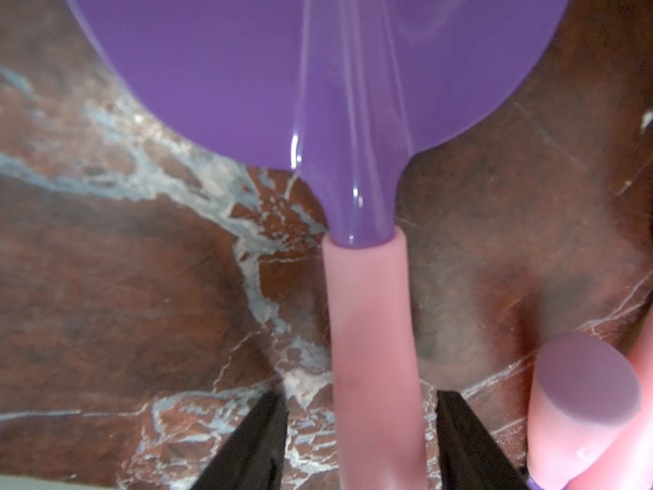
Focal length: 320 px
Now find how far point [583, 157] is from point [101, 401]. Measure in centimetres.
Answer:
About 13.5 cm
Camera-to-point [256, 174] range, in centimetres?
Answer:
About 6.4 cm
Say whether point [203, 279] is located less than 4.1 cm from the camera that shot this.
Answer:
No
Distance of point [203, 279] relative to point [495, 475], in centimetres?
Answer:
About 7.1 cm
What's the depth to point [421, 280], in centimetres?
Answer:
About 8.4 cm
